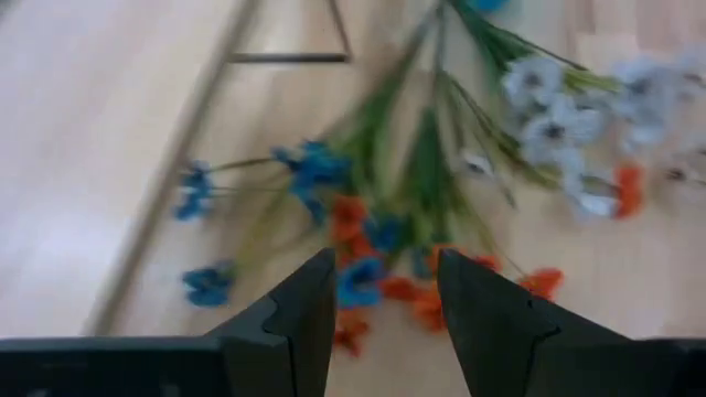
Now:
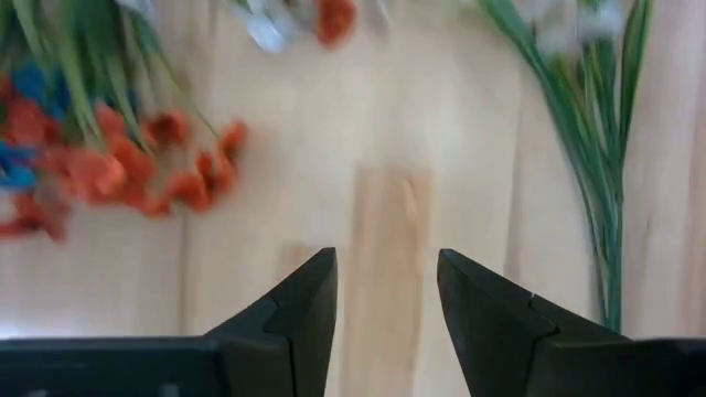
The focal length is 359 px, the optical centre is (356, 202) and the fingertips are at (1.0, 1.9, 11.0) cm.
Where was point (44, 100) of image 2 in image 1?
[373, 238]
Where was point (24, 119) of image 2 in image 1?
[362, 250]
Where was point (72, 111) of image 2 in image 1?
[396, 248]
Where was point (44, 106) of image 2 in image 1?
[372, 241]
